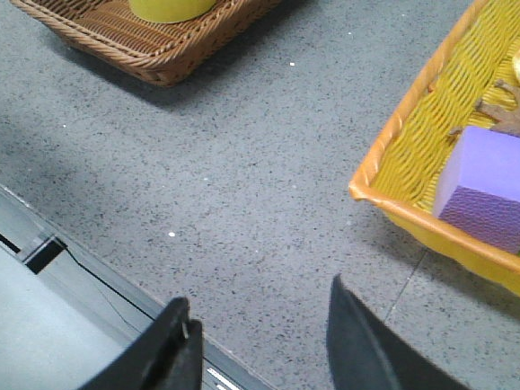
<question>If you had to nudge the purple block at (490, 183) into the gripper's reach, which direction, right or left, in the camera frame would you nudge it?</question>
<answer>left</answer>
<question>Scanning the photo from its left edge to its right, does the centre come after or before the purple block at (490, 183)?</question>
<answer>before</answer>
